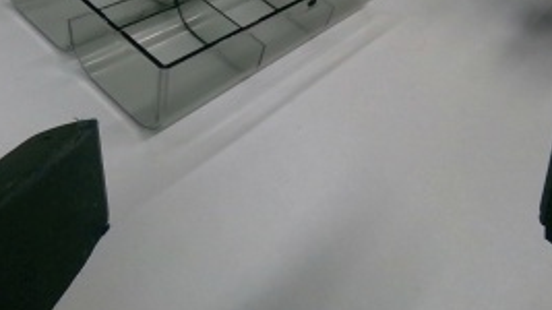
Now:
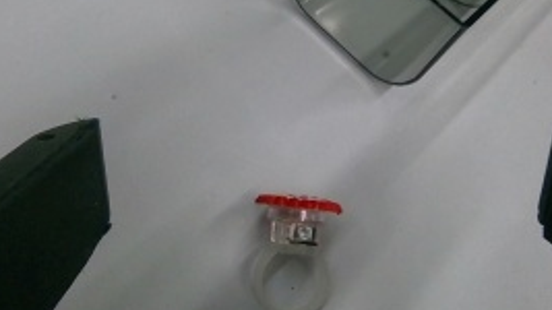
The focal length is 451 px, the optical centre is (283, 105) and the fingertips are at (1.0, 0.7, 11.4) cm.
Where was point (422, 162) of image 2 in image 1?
[171, 192]
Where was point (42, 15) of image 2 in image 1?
out of view
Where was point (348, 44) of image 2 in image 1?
[120, 99]
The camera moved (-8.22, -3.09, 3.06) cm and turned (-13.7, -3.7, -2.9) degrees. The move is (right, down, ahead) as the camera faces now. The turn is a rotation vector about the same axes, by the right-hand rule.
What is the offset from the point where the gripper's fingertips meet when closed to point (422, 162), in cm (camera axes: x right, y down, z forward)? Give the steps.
In image 1: (171, 192)
Lens distortion: small
With the camera's turn undone = (171, 192) rotated by (13.7, 3.7, 2.9) degrees = (202, 78)
Parallax in x = 202 − 422 = -220 px
Pixels from centre = 202 − 283 = -81 px
Depth = (focal length × move right − pixels from centre × move ahead) ÷ parallax = (451 × (-8.22) − (-81) × 3.06) ÷ (-220) = (-3707.22 − (-247.86)) ÷ (-220) = -3459.36 ÷ (-220) = 15.7 cm
Right of the camera = (x − centre x) × depth ÷ focal length = (422 − 283) × 15.7 ÷ 451 = 4.8 cm
Down from the camera = (y − centre y) × depth ÷ focal length = (162 − 105) × 15.7 ÷ 451 = 2.0 cm
From the fingertips = (right, down, depth) − fingertips = (4.8, 2.0, 15.7) − (1.0, 0.7, 11.4) = (3.8, 1.3, 4.3) cm
If I closed now, would that point be between the fingertips? no
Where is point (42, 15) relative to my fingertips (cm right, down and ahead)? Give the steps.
In image 1: out of view, so can't triangulate
Depth ≈ 15.0 cm
Right of the camera = (x − centre x) × depth ÷ focal length = (42 − 283) × 15.0 ÷ 451 = -8.0 cm
Down from the camera = (y − centre y) × depth ÷ focal length = (15 − 105) × 15.0 ÷ 451 = -3.0 cm
From the fingertips = (right, down, depth) − fingertips = (-8.0, -3.0, 15.0) − (1.0, 0.7, 11.4) = (-9.0, -3.7, 3.6) cm
If I closed now, would that point be between the fingertips? no
